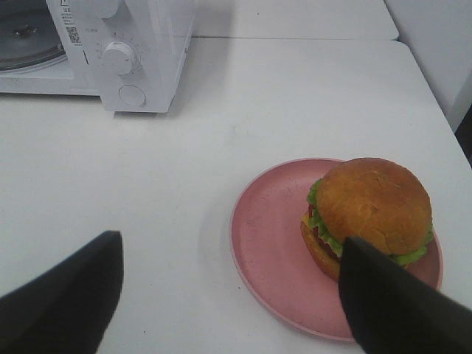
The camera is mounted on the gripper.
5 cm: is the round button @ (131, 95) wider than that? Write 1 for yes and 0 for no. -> 0
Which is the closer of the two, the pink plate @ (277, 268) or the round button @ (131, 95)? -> the pink plate
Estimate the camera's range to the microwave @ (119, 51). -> approx. 42.6 cm
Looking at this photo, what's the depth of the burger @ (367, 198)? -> approx. 29.8 cm
